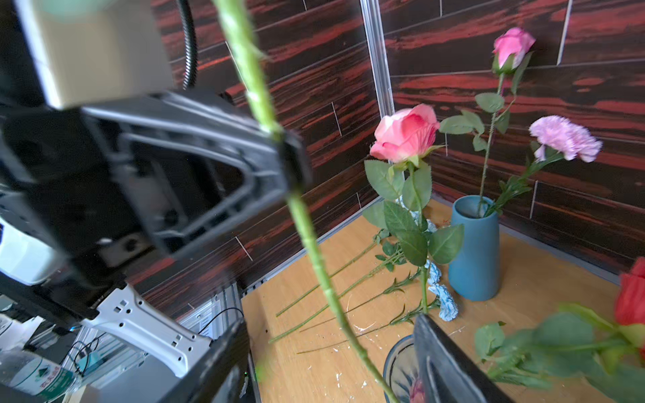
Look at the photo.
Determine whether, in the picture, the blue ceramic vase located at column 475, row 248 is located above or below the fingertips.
In the picture, the blue ceramic vase located at column 475, row 248 is above the fingertips.

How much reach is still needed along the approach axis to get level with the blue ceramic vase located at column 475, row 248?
11.5 inches more.

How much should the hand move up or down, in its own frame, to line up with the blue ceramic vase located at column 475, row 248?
The gripper should go 7.3 inches down.

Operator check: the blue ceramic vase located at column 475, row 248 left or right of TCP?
My answer: right.

